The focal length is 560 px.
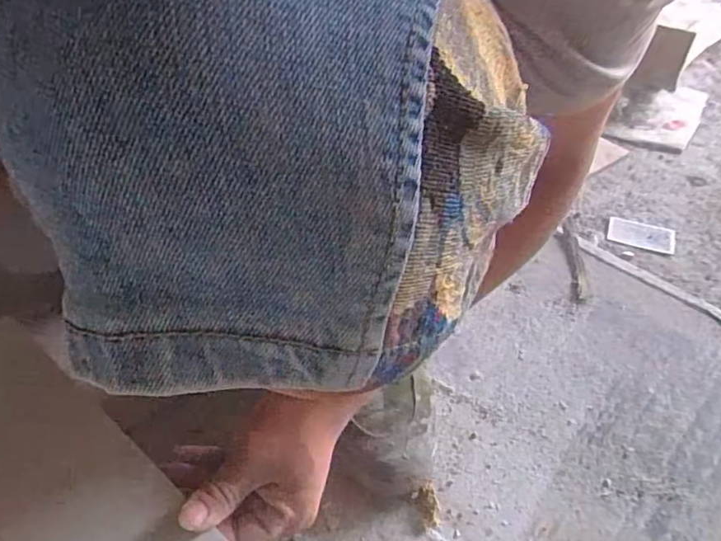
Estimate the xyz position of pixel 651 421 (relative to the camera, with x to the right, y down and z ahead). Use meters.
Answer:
(0.257, 0.134, 0.497)

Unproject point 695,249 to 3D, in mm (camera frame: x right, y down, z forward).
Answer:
(439, -27, 737)

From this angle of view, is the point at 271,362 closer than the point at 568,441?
Yes

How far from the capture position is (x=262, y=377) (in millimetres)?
136

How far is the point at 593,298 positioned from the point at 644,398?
0.130 metres

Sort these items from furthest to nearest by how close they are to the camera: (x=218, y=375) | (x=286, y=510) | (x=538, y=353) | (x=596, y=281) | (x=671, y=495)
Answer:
(x=596, y=281) > (x=538, y=353) > (x=671, y=495) > (x=286, y=510) > (x=218, y=375)

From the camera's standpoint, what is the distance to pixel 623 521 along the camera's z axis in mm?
442

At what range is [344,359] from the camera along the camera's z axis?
13.8cm

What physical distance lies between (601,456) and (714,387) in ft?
0.447

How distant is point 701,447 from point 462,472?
0.201 metres

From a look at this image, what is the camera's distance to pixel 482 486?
1.547 feet

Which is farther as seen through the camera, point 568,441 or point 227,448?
point 568,441

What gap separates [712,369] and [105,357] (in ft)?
1.856

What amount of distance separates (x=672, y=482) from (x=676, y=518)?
1.08 inches

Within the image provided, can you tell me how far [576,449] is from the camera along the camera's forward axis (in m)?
0.490

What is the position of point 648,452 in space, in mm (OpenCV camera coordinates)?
(244, 154, 477)

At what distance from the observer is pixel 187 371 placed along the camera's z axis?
12.8 cm

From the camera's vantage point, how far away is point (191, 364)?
128 mm

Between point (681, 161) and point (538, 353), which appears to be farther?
point (681, 161)

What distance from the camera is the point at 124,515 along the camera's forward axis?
36.6cm

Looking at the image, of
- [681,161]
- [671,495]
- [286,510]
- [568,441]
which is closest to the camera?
[286,510]

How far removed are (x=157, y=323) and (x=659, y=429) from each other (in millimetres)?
495

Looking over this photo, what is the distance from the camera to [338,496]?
17.95 inches
